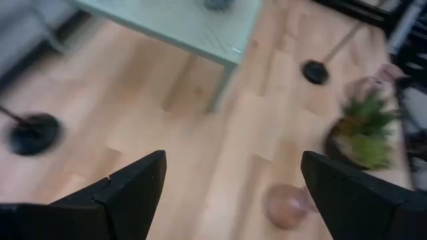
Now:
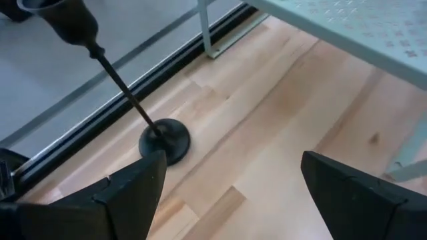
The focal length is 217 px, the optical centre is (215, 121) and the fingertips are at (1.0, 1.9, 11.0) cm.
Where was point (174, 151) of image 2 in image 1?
[43, 136]
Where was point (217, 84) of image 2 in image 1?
[73, 75]
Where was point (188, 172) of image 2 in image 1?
[66, 148]
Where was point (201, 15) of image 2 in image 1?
[39, 16]
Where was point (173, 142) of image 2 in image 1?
[40, 130]
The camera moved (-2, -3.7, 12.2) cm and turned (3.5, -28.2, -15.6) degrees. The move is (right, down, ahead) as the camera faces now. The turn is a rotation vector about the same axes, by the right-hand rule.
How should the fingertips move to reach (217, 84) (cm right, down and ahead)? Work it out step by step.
Same point in image 1: (73, 75)
Lens distortion: small
With the camera's turn undone = (73, 75) rotated by (-3.5, 28.2, 15.6) degrees = (208, 77)
Parallax in x = 208 − 217 = -9 px, too small to triangulate
Depth by eye ≈ 32.8 cm
Right of the camera = (x − centre x) × depth ÷ focal length = (217 − 215) × 32.8 ÷ 217 = 0.3 cm
Down from the camera = (y − centre y) × depth ÷ focal length = (84 − 121) × 32.8 ÷ 217 = -5.6 cm
Offset = (right, down, depth) − fingertips = (0.3, -5.6, 32.8) − (1.0, 1.9, 11.0) = (-0.7, -7.5, 21.8) cm
Is that point where the fingertips would close? no
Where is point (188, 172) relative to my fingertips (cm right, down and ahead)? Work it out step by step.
Same point in image 1: (66, 148)
Lens distortion: small
With the camera's turn undone = (66, 148) rotated by (-3.5, 28.2, 15.6) degrees = (187, 135)
Parallax in y = 135 − 172 = -37 px
Pixels from centre = 135 − 121 = 14 px
Depth = (focal length × move down − pixels from centre × move ahead) ÷ parallax = (217 × (-3.7) − 14 × 12.2) ÷ (-37) = (-802.9 − 170.8) ÷ (-37) = -973.7 ÷ (-37) = 26.3 cm
Right of the camera = (x − centre x) × depth ÷ focal length = (188 − 215) × 26.3 ÷ 217 = -3.3 cm
Down from the camera = (y − centre y) × depth ÷ focal length = (172 − 121) × 26.3 ÷ 217 = 6.2 cm
Offset = (right, down, depth) − fingertips = (-3.3, 6.2, 26.3) − (1.0, 1.9, 11.0) = (-4.3, 4.3, 15.3) cm
Is that point where the fingertips would close? no
